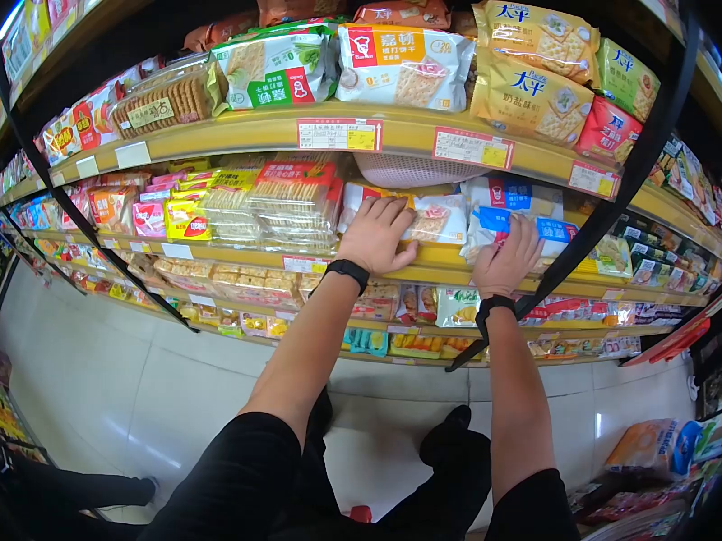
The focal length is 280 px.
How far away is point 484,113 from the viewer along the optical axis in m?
0.253

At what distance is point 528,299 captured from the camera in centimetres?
51.6

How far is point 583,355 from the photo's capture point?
0.874 m

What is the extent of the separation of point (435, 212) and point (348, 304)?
0.735ft

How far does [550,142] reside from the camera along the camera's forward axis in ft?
0.807

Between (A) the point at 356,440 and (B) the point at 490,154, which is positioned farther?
(A) the point at 356,440

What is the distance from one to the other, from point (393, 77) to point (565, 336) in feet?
2.845

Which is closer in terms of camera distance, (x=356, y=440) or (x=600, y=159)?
(x=600, y=159)

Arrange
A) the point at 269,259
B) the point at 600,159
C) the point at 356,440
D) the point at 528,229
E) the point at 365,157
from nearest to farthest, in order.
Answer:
the point at 600,159, the point at 528,229, the point at 365,157, the point at 269,259, the point at 356,440

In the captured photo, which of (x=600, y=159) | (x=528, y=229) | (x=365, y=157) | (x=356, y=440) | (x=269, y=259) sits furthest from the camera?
(x=356, y=440)

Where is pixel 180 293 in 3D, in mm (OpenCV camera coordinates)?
(-594, 80, 773)

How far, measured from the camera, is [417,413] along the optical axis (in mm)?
995

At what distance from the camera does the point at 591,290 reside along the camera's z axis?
46.2cm

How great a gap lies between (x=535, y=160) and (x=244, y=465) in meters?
0.441

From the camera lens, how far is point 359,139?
27.8 cm

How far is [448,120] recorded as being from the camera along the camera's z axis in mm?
265

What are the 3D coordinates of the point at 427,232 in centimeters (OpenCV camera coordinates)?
(11.3, -6.4, 45.7)

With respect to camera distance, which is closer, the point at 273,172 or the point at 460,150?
the point at 460,150

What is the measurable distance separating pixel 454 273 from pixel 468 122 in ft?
0.936

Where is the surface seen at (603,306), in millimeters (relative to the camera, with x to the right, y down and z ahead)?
(780, 120, 626)

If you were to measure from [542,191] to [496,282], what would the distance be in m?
0.246

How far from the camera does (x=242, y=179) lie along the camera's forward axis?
1.499ft

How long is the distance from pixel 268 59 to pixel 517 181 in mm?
491
